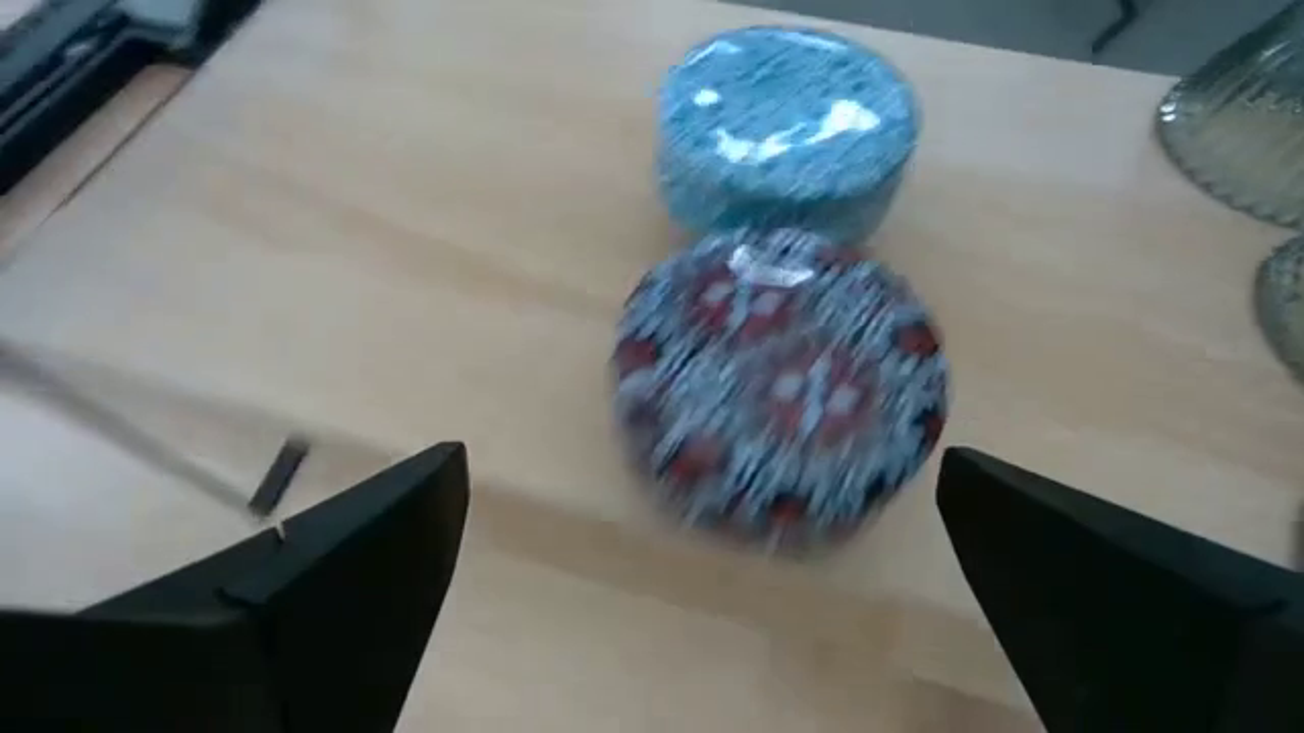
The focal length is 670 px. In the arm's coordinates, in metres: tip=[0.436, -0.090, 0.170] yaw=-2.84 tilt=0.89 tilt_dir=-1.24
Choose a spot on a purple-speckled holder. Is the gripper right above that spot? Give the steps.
Purple-speckled holder: at (781, 383)
Where the gripper would land: (704, 536)
Gap right in the image ≈ 0.013 m
Gap up in the image ≈ 0.019 m
Image right, in the arm's axes = (cos(yaw), sin(yaw)) = (cos(-2.84), sin(-2.84)) = (-0.955, -0.297)
Image up, in the arm's axes = (-sin(yaw), cos(yaw)) = (0.297, -0.955)
Move = gap right × image right + gap up × image up = 0.013 × (-0.955, -0.297) + 0.019 × (0.297, -0.955) = (-0.007, -0.022) m
Goal = tip + move = (0.436, -0.090) + (-0.007, -0.022) = (0.429, -0.112) m
Distance to move = √((-0.007)² + (-0.022)²) = 0.023 m
Lined up (within 0.02 m)? 0.023 ≥ 0.02, so no
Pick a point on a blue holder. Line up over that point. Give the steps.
Blue holder: at (787, 125)
Where the gripper would land: (704, 536)
Gap right in the image ≈ 0.020 m
Gap up in the image ≈ 0.082 m
Image right, in the arm's axes = (cos(yaw), sin(yaw)) = (cos(-2.84), sin(-2.84)) = (-0.955, -0.297)
Image up, in the arm's axes = (-sin(yaw), cos(yaw)) = (0.297, -0.955)
Move = gap right × image right + gap up × image up = 0.020 × (-0.955, -0.297) + 0.082 × (0.297, -0.955) = (0.005, -0.084) m
Goal = tip + move = (0.436, -0.090) + (0.005, -0.084) = (0.441, -0.174) m
Distance to move = √(0.005² + (-0.084)²) = 0.084 m
Lined up already (within 0.02 m)? 0.084 ≥ 0.02, so no
